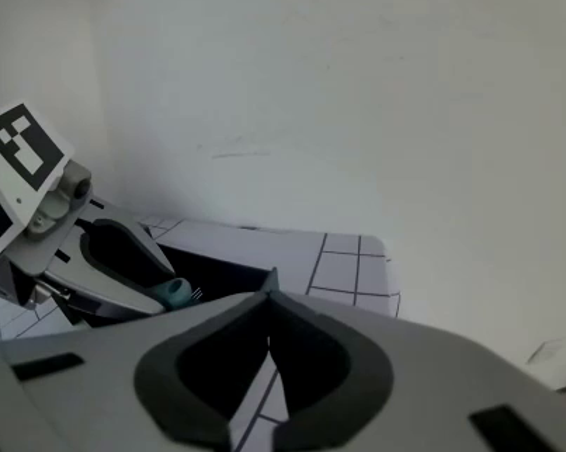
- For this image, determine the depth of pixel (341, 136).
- 252 mm
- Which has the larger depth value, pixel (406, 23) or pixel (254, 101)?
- Pixel (254, 101)
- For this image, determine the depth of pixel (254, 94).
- 259 mm
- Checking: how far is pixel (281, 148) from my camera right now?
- 286 mm
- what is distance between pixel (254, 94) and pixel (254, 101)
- 10 mm
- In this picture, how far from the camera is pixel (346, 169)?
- 270 mm
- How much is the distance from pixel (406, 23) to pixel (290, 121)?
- 193 mm
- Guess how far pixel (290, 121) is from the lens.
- 263 mm
